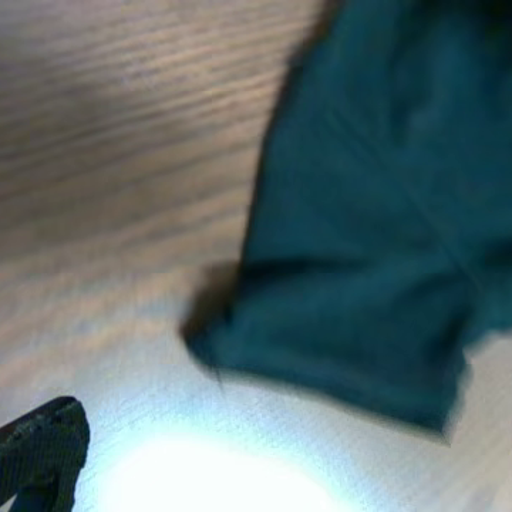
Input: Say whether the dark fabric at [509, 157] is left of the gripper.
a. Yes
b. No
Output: b
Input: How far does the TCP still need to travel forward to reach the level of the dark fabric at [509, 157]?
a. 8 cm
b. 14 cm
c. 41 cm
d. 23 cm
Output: d
